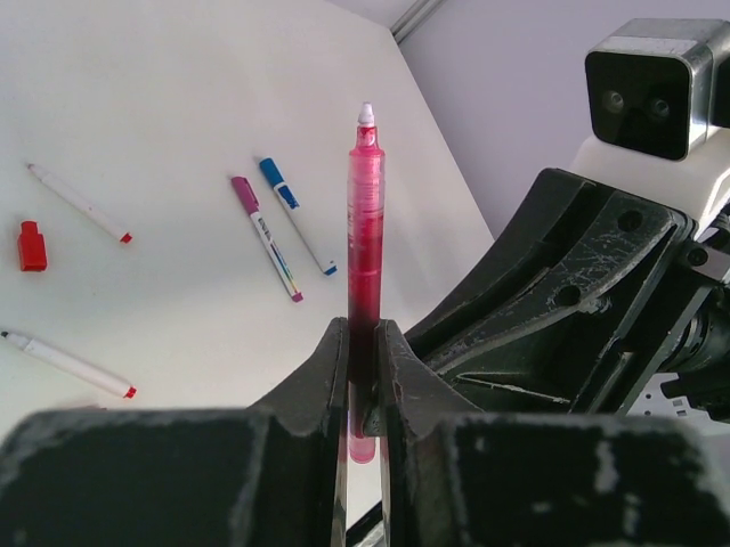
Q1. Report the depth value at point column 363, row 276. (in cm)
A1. ~12.1 centimeters

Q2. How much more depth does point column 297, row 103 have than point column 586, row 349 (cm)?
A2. ~41.8 centimeters

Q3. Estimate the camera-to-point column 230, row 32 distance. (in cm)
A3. ~54.3 centimeters

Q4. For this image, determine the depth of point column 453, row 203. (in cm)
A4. ~77.1 centimeters

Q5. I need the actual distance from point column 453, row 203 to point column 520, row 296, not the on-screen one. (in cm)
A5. ~62.6 centimeters

